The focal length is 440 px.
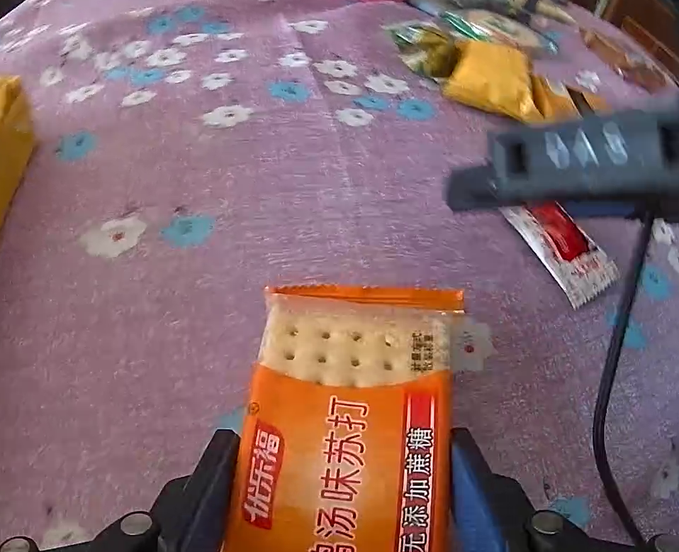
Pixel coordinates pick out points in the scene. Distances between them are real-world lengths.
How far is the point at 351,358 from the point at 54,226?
0.145m

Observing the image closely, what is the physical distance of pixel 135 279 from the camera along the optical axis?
0.153 m

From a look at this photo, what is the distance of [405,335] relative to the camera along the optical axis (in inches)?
5.04

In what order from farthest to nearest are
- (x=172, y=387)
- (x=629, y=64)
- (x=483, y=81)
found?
(x=629, y=64), (x=483, y=81), (x=172, y=387)

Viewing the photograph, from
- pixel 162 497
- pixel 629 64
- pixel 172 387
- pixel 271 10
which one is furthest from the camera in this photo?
pixel 629 64

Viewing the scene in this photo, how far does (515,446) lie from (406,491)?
5.3cm

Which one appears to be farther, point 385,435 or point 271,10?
point 271,10

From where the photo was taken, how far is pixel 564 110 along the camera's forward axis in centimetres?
24.6

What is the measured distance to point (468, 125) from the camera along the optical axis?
0.805 ft

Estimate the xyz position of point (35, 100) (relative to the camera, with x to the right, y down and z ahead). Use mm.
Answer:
(-207, -128, 230)

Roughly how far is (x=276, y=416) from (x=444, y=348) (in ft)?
0.172

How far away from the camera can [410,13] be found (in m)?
0.351

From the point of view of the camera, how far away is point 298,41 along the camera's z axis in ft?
0.916

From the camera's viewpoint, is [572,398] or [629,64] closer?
[572,398]

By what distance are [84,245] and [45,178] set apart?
6.2 centimetres

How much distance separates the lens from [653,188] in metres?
0.075

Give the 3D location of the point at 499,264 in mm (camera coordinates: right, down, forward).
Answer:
(68, -6, 179)

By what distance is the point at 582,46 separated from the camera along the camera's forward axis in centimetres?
39.7

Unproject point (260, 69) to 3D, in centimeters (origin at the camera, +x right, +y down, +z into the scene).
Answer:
(-5.0, -13.4, 25.6)

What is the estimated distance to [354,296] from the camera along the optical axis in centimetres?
13.5

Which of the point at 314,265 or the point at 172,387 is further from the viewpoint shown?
the point at 314,265

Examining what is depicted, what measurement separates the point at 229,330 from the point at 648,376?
0.575ft
